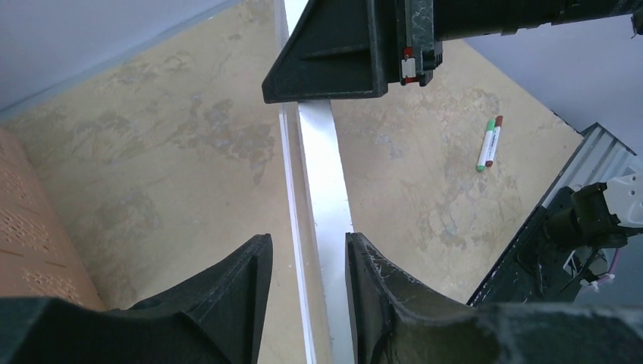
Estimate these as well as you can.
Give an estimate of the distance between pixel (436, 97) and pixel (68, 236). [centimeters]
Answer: 67 cm
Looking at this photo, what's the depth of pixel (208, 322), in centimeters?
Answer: 7 cm
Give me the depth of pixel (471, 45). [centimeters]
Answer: 75 cm
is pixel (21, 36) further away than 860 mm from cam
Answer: No
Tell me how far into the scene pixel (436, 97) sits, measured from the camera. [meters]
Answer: 0.66 m
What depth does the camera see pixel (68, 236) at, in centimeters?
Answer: 45 cm
